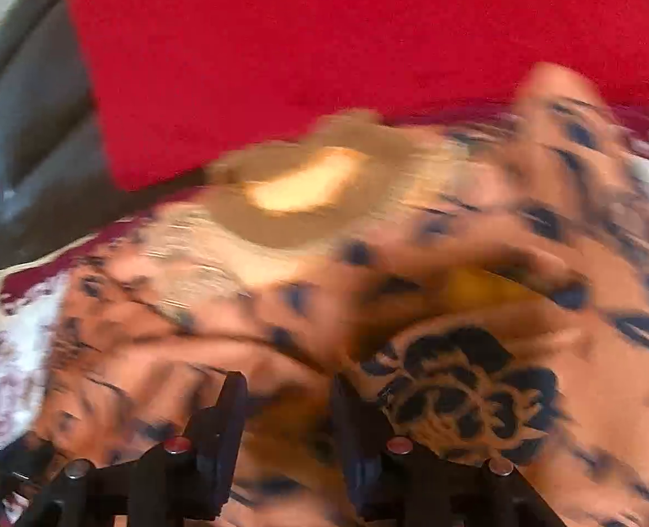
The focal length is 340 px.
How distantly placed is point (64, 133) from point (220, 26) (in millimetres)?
297

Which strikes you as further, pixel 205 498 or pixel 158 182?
pixel 158 182

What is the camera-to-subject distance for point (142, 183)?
32.0 cm

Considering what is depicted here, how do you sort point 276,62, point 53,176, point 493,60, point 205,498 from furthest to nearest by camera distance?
point 53,176
point 276,62
point 493,60
point 205,498

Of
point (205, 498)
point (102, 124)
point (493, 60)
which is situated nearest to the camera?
point (205, 498)

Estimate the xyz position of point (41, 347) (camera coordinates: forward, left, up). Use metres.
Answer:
(0.287, 0.328, -0.093)

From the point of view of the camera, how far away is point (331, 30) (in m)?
0.23

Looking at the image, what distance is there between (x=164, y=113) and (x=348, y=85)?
177mm

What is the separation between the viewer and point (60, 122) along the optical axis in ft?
1.15

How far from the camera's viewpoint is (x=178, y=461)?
6.3 cm

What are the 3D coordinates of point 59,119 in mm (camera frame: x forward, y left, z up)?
(349, 372, 222)

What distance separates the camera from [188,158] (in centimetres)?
30.0

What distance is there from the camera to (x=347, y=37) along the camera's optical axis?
0.23 meters

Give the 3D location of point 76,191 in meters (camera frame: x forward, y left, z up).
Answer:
(0.353, 0.319, 0.104)

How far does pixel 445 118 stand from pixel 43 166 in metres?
0.54

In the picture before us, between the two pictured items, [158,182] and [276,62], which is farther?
[158,182]

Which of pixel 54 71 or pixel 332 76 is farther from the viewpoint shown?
pixel 54 71

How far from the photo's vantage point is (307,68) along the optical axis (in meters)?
0.25

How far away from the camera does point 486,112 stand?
0.22 m

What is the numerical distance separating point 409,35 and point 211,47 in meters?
0.17

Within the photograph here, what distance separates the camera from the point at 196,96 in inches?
10.81

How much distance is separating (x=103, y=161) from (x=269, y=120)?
0.21 meters
